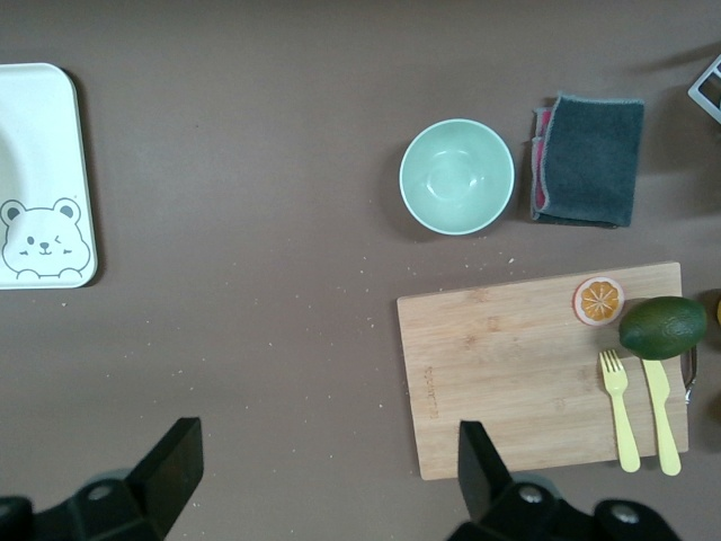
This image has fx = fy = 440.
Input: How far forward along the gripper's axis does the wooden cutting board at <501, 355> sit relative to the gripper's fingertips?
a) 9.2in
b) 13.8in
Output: b
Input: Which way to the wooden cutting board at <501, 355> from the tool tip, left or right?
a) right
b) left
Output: a
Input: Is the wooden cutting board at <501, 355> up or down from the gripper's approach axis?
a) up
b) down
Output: b
